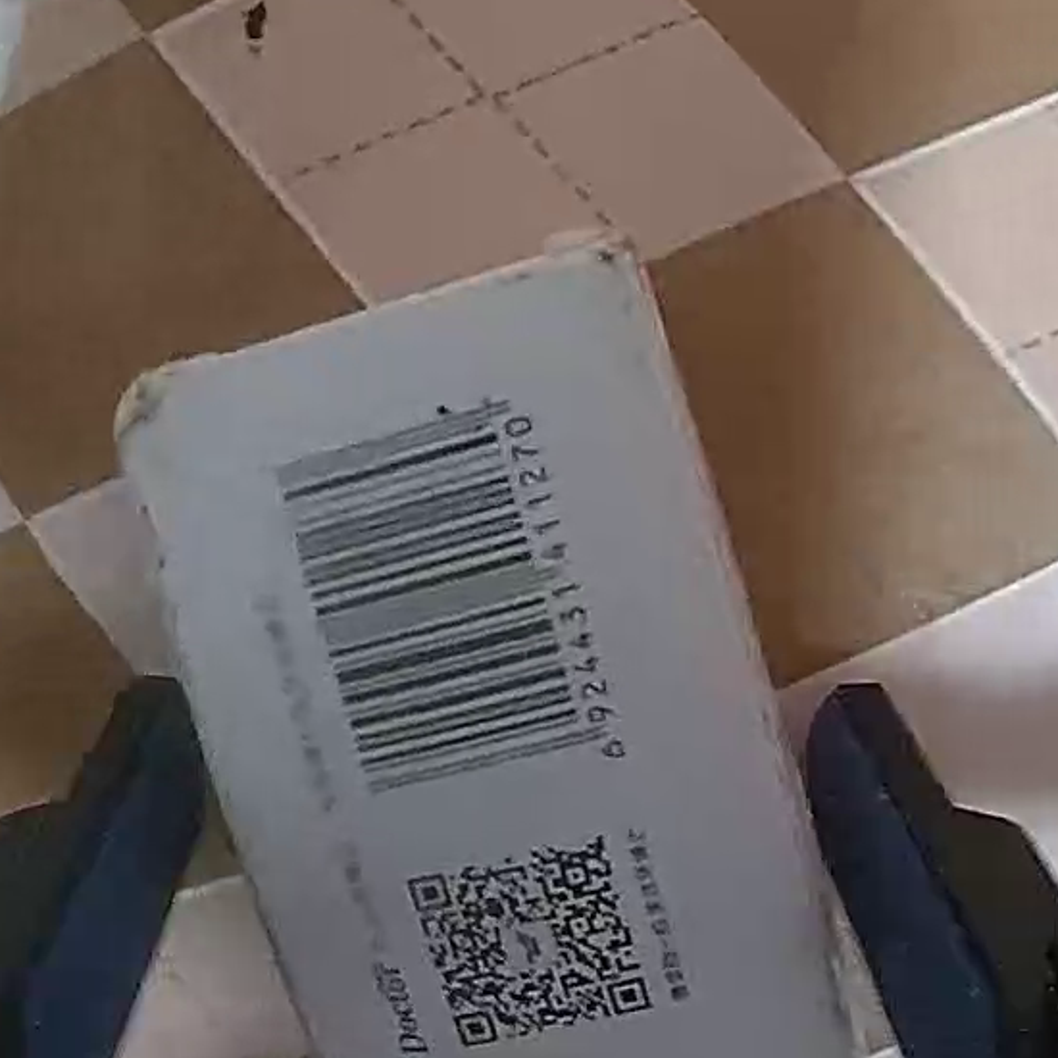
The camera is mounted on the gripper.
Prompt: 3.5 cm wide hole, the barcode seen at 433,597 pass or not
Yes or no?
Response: Yes

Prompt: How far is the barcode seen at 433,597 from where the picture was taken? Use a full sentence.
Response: The range from the camera to the barcode seen at 433,597 is 3.7 in.

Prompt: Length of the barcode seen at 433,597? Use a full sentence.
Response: Based on the photo, the length of the barcode seen at 433,597 is estimated at 1.1 in.

